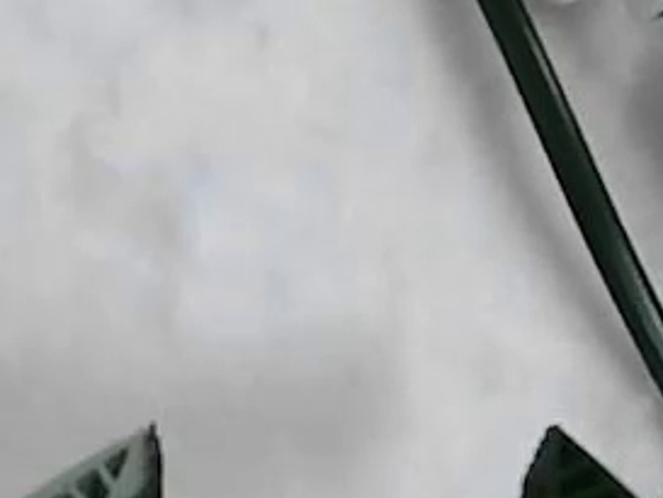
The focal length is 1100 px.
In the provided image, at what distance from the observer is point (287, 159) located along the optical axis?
141 mm

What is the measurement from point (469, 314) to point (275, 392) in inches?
1.04

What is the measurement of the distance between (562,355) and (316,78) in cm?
4.6

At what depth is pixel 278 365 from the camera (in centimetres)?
14.2

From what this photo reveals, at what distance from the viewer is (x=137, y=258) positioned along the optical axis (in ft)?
0.47

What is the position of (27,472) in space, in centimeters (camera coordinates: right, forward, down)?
(-4.0, 14.2, 3.0)

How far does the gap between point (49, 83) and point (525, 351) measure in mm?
70

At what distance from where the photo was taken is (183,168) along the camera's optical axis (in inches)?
5.57

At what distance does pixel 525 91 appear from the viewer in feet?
0.45

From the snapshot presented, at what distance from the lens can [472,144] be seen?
0.14 m

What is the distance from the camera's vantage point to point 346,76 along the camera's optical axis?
0.463 feet

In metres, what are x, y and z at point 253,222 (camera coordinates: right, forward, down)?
(-0.010, 0.141, -0.003)

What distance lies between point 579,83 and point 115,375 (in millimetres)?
69

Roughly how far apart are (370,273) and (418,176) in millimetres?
14

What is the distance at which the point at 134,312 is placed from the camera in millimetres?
142

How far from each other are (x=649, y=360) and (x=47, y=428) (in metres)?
0.08

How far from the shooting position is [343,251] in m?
0.14

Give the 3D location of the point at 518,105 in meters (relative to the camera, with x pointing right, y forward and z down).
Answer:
(0.023, 0.141, -0.018)
